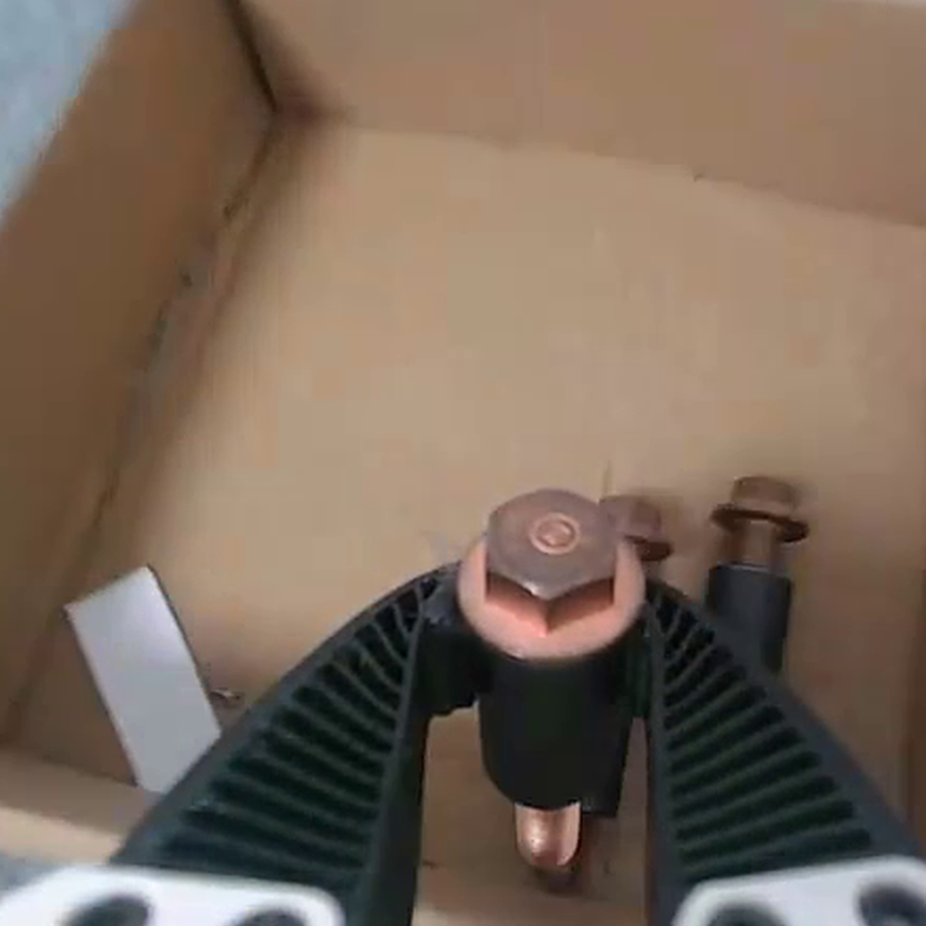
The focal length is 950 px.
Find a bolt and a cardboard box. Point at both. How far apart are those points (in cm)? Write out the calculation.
Bolt: at (635, 517), depth: about 20.9 cm
Cardboard box: at (406, 228), depth: about 25.8 cm
Gap across the image: about 9.6 cm
Depth gap = 25.8 - 20.9 = 4.9 cm
Total distance = sqrt(gap across the image^2 + depth gap^2) = sqrt(9.6^2 + 4.9^2) = 10.8 cm
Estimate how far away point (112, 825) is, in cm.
13.6
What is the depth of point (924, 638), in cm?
21.3
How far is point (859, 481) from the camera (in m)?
0.23
